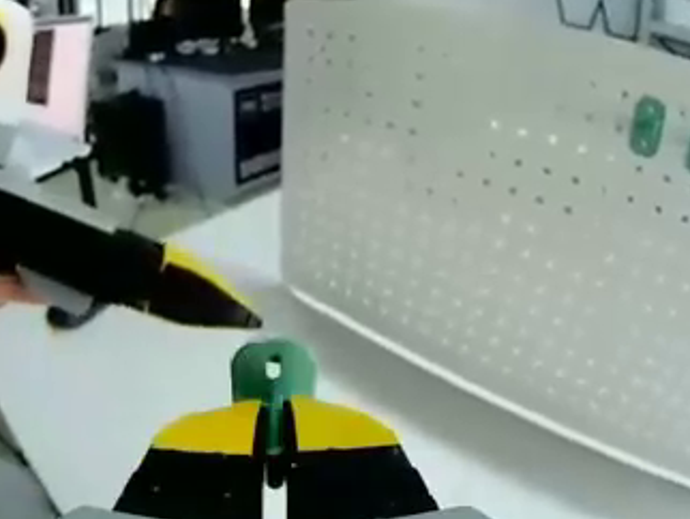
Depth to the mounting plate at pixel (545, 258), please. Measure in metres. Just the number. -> 0.377
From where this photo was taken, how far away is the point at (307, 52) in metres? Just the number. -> 0.438
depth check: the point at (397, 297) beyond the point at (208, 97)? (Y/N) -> N.
